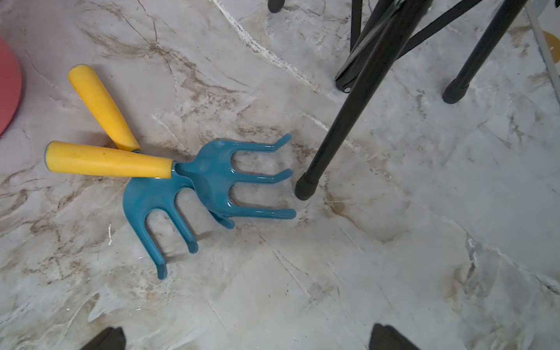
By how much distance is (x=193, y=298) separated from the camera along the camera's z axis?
0.22 meters

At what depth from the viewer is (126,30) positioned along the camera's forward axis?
285 millimetres

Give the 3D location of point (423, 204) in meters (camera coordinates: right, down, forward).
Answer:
(0.139, 0.028, 0.277)

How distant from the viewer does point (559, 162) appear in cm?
31.7

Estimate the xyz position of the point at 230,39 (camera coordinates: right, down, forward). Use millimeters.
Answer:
(-58, -143, 302)

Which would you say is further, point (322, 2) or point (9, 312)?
point (322, 2)

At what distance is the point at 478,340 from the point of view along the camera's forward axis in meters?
0.25

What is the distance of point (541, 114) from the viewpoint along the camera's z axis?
1.096 feet

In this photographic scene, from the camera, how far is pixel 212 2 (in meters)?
0.31

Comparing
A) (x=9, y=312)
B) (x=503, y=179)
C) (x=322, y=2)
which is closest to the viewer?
(x=9, y=312)

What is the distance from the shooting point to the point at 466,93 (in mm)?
328

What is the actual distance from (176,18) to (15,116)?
19.4 centimetres

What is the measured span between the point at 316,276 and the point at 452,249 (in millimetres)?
135

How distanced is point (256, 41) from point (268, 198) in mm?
173

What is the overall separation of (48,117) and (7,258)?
130mm

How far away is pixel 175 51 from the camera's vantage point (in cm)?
28.6

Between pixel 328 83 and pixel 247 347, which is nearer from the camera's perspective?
pixel 247 347

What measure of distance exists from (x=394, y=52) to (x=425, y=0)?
0.075ft

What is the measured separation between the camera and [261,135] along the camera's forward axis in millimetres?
272

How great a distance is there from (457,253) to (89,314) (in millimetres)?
338

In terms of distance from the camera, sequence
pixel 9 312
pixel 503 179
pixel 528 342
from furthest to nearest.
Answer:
pixel 503 179
pixel 528 342
pixel 9 312

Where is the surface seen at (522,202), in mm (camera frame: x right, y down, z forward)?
(243, 27, 295)

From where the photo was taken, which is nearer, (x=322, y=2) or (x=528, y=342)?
(x=528, y=342)
